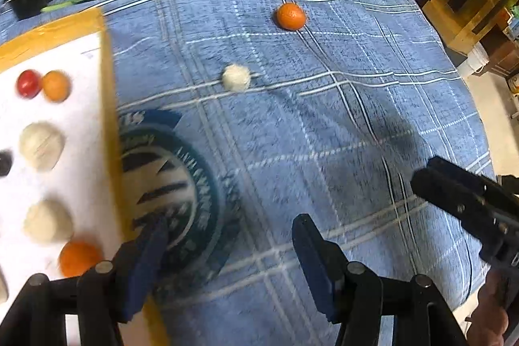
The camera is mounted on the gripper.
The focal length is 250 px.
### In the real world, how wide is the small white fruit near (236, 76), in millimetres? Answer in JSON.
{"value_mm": 26}

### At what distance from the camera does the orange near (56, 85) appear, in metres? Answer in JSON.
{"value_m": 0.176}

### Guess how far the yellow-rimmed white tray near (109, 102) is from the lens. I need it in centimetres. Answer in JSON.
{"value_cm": 18.2}

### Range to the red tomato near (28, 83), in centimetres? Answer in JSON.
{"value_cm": 17.8}

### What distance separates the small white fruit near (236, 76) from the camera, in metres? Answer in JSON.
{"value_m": 0.207}

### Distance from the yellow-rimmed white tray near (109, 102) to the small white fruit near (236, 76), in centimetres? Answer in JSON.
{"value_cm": 11.0}

